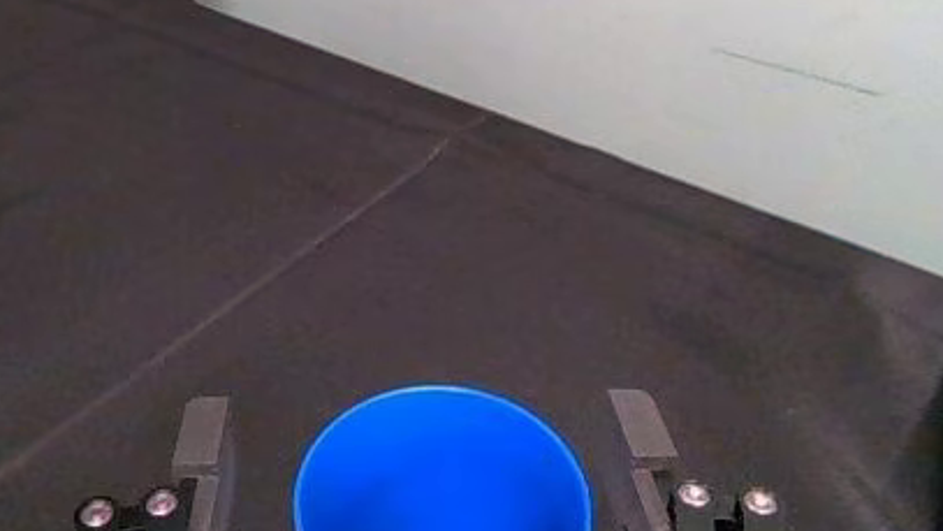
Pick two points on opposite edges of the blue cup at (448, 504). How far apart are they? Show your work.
Real span: about 6.5 cm
Edge pixels: (293, 506), (589, 503)
Span in pixels = sqrt((589 - 293)^2 + (506 - 503)^2) = 296 px
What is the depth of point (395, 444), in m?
0.229
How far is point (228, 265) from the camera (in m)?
0.411
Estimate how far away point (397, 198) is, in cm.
45.4
